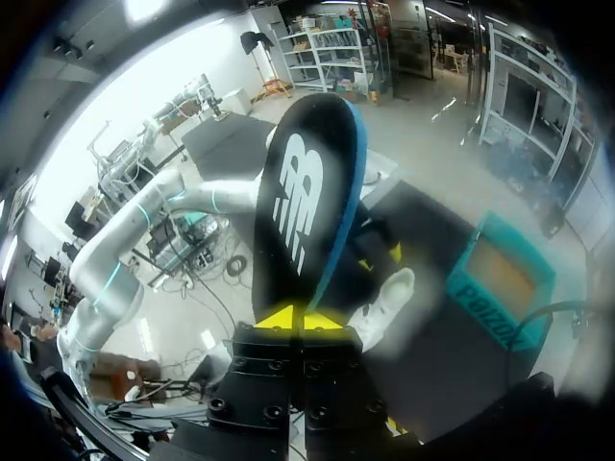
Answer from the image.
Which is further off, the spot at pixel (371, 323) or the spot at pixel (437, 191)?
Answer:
the spot at pixel (437, 191)
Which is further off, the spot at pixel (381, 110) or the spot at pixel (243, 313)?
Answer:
the spot at pixel (381, 110)
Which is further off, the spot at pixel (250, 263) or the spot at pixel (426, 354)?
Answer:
the spot at pixel (250, 263)
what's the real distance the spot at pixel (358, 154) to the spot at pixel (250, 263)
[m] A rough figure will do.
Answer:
1.7 metres
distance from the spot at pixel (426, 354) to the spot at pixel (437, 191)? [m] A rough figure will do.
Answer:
1.7 metres
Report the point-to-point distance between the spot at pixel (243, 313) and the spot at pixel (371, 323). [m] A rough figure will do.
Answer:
1.3 metres
